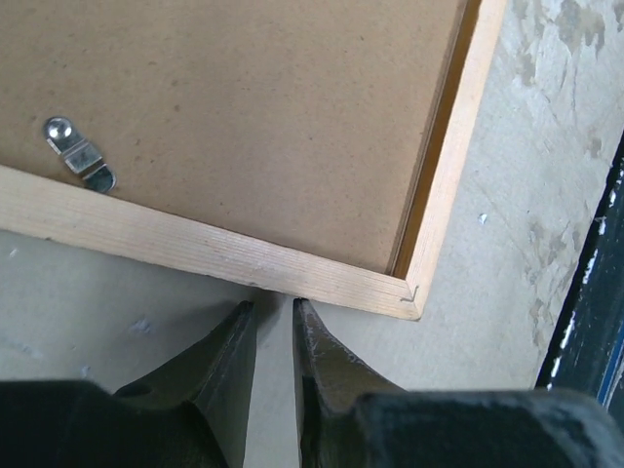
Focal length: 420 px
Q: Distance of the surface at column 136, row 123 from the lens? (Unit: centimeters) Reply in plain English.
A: The surface at column 136, row 123 sits 12.2 cm from the camera.
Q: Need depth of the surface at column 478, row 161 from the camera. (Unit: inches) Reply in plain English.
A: In camera coordinates, the surface at column 478, row 161 has a depth of 8.1 in.
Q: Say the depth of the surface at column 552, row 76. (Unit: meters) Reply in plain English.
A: The distance from the camera to the surface at column 552, row 76 is 0.230 m.
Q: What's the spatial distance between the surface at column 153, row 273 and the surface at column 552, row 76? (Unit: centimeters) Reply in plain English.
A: The surface at column 552, row 76 lies at a distance from the surface at column 153, row 273 of about 22.7 cm.
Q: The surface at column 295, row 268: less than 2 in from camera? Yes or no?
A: no
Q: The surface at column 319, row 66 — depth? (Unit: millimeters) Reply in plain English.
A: The camera is separated from the surface at column 319, row 66 by 152 mm.
